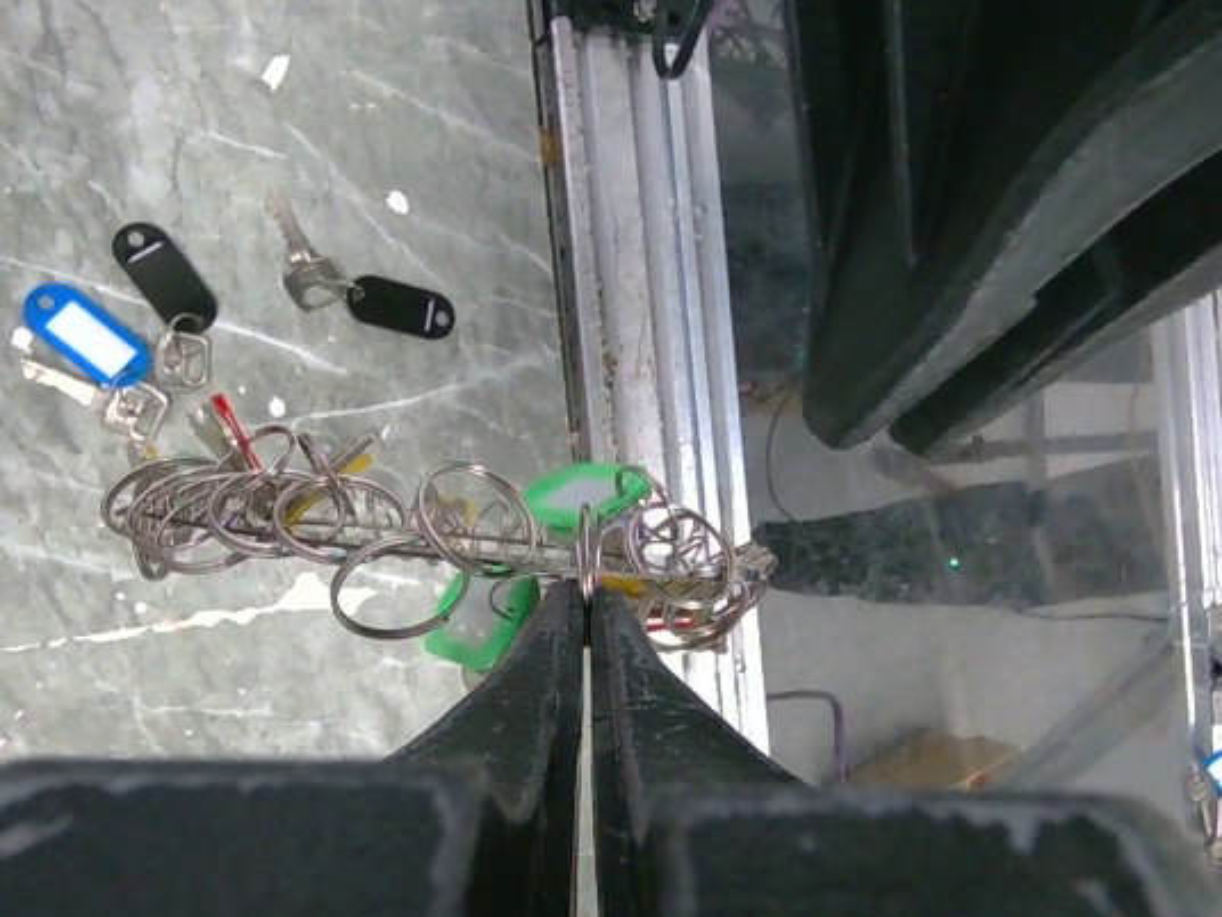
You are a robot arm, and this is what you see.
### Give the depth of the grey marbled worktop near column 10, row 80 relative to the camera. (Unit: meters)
0.334

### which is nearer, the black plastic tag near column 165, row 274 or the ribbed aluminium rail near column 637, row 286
black plastic tag

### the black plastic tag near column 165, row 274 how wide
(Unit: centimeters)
2.2

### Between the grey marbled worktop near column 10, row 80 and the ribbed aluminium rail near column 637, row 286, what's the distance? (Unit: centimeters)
27.4

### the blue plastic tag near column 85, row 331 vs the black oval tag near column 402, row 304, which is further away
black oval tag

